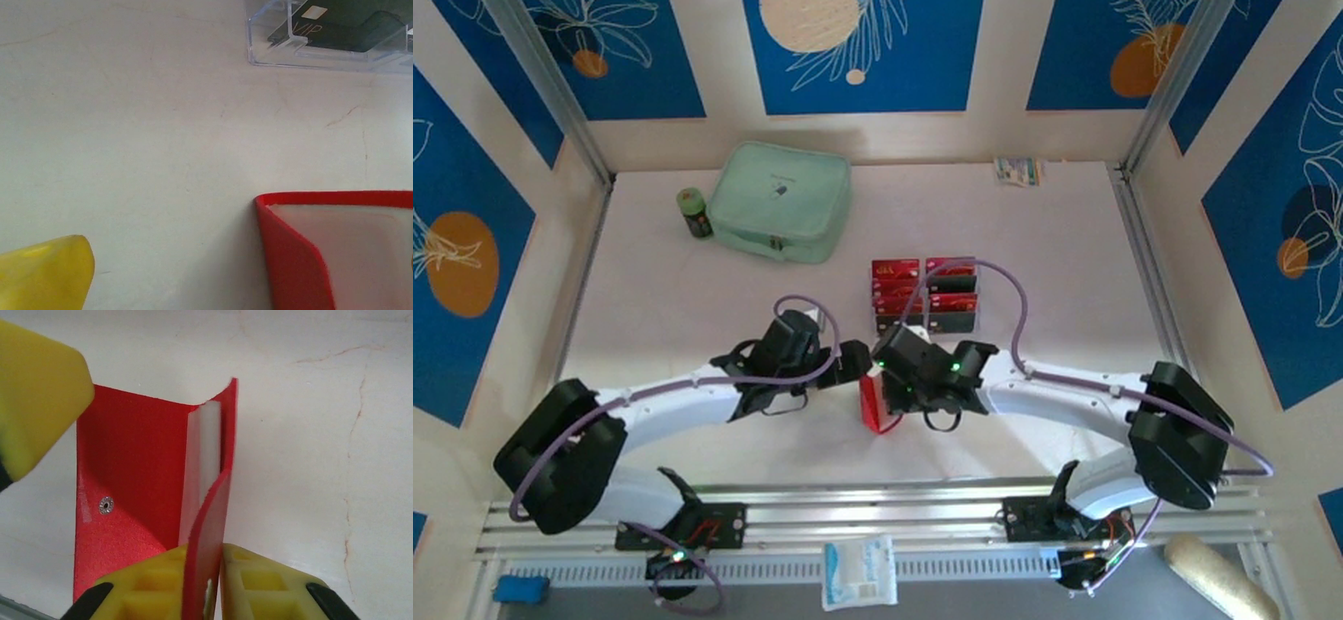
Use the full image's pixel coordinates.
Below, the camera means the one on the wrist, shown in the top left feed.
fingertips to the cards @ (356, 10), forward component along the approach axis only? 103 millimetres
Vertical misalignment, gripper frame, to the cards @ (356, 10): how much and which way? up: 57 millimetres
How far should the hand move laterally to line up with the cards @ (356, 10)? right: 53 millimetres
